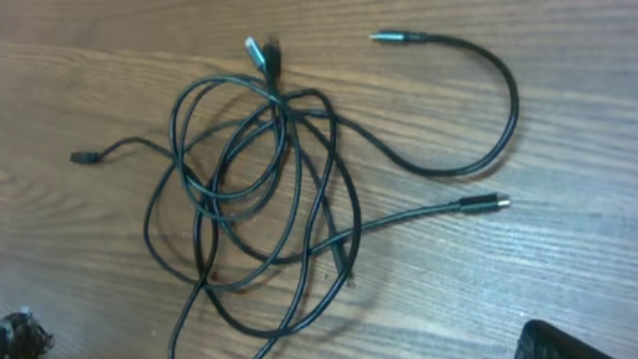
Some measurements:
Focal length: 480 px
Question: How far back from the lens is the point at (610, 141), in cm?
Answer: 29.4

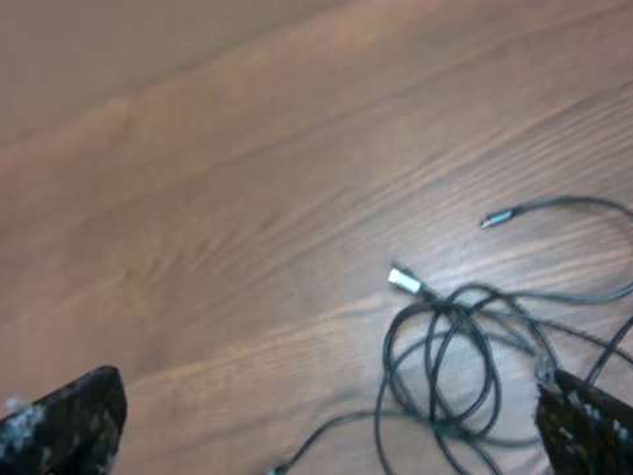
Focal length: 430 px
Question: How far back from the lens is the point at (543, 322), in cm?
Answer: 36.4

